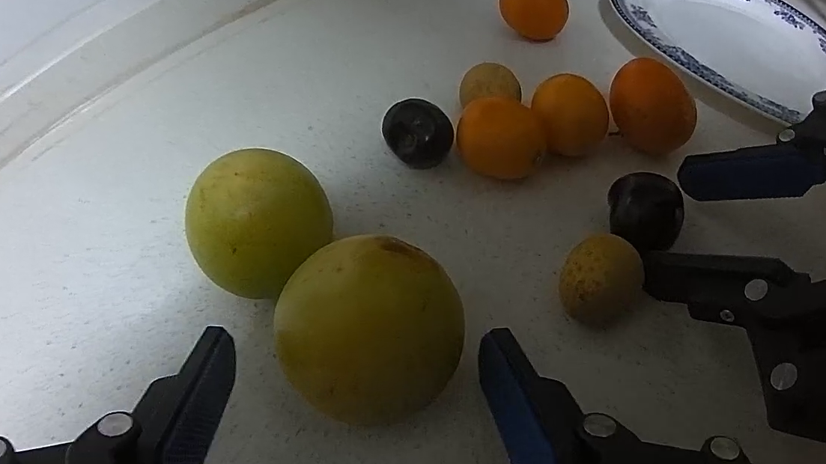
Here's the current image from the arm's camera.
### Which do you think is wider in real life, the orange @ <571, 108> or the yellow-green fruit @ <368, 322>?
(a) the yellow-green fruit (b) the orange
(a) the yellow-green fruit

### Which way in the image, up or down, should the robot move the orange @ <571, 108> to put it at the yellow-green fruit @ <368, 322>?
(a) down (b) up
(a) down

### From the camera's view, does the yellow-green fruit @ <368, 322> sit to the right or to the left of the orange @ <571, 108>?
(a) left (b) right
(a) left

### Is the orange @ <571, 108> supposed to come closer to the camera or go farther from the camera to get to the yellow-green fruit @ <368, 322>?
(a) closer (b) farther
(a) closer

